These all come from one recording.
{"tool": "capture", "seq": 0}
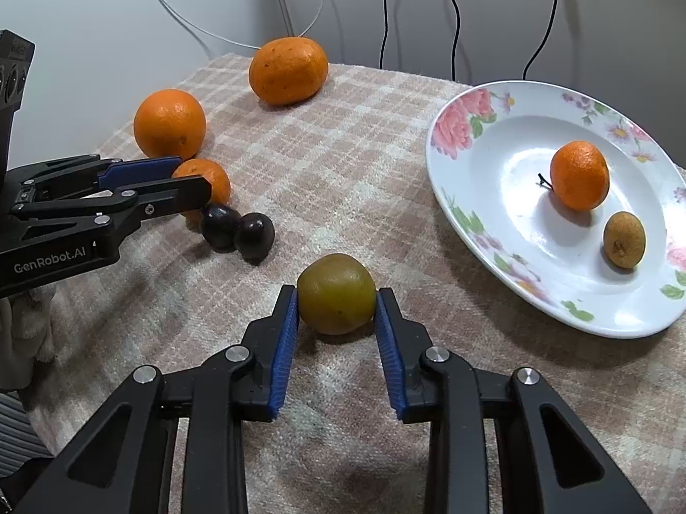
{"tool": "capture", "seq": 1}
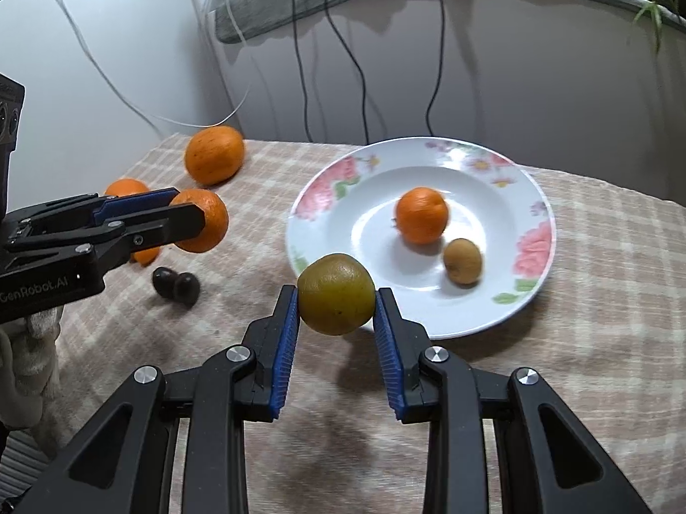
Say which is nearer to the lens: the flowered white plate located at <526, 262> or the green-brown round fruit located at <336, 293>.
The green-brown round fruit.
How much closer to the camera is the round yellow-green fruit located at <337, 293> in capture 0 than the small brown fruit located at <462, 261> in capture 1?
53 mm.
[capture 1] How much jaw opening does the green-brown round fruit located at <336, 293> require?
Around 29 mm.
